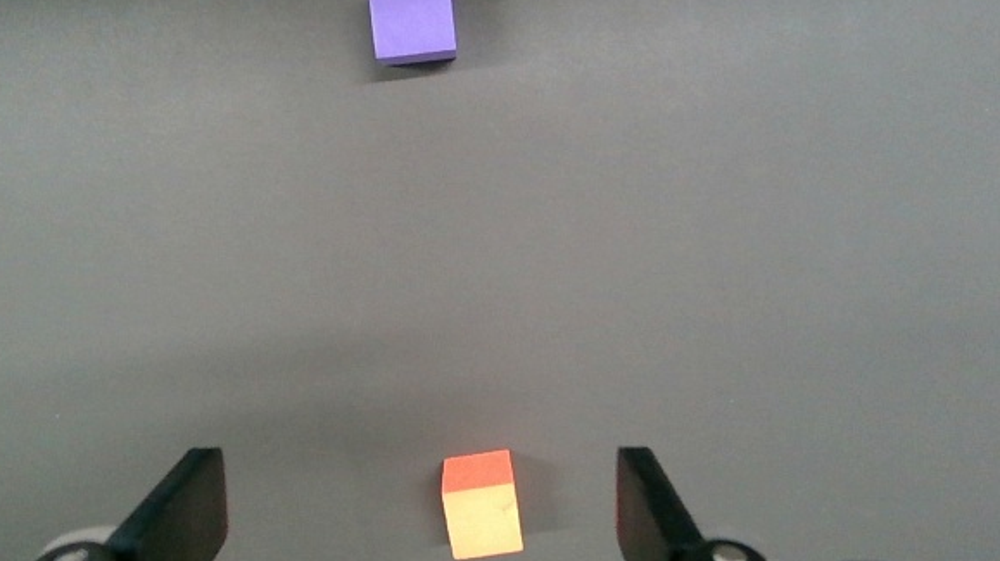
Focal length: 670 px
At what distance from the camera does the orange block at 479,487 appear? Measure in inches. 21.9
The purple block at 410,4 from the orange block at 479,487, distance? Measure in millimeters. 392
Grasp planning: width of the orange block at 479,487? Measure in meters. 0.061
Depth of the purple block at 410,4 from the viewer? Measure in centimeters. 50.3
